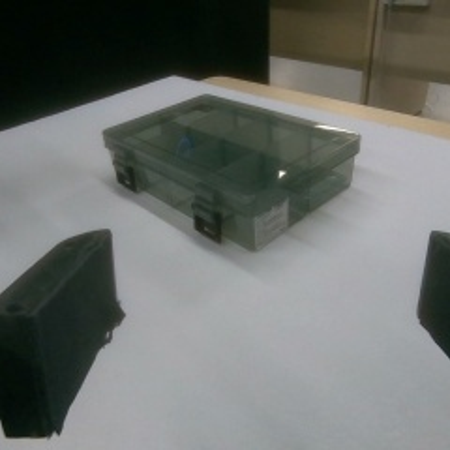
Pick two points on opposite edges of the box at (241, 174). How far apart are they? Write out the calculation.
True span ≈ 20.8 cm
Endpoints: (105, 141), (331, 197)
Span in the image = √((331 − 105)² + (197 − 141)²) = 233 px
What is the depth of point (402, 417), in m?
0.186
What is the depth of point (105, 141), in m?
0.378
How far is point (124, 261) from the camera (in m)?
0.293
